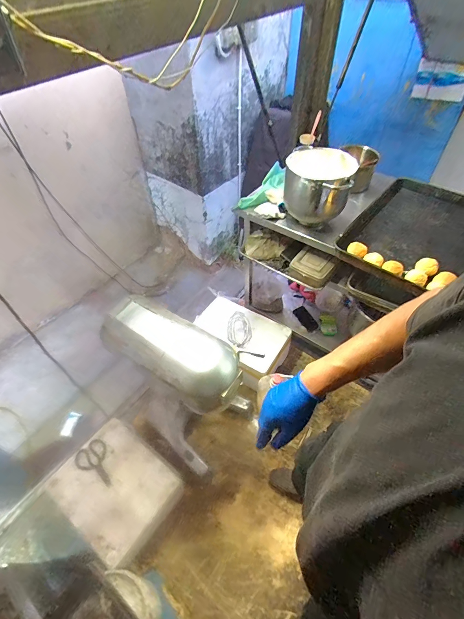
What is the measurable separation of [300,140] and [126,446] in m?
1.480

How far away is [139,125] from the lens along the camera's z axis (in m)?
2.111

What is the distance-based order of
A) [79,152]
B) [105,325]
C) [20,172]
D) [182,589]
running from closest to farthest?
[105,325], [182,589], [20,172], [79,152]

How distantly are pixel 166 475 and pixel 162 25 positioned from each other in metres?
1.347

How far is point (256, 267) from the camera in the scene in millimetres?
1435

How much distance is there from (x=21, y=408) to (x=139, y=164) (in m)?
2.035

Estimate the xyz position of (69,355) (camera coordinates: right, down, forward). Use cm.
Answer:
(-134.1, 38.1, 256.0)

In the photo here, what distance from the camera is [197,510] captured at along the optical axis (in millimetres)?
1211

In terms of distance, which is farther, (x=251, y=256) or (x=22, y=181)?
(x=22, y=181)

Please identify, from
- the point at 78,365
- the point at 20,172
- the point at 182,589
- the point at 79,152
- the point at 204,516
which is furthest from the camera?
the point at 78,365

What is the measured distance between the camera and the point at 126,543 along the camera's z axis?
3.345ft

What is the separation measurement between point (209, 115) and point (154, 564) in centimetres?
225.6

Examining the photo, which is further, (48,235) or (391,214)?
(48,235)

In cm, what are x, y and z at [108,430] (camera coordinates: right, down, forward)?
(-49.7, 48.8, 124.8)

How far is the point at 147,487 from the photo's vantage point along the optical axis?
1.120 meters

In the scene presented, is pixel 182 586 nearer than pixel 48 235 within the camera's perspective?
Yes

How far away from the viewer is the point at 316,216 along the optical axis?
41.88 inches

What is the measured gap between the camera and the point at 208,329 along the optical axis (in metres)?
1.671

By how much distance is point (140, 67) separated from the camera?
804 mm

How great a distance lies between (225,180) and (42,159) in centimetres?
123.1

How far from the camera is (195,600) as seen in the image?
3.407ft

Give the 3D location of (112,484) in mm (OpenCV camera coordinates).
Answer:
(-423, 619, 1100)

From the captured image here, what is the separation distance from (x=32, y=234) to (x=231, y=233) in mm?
1496
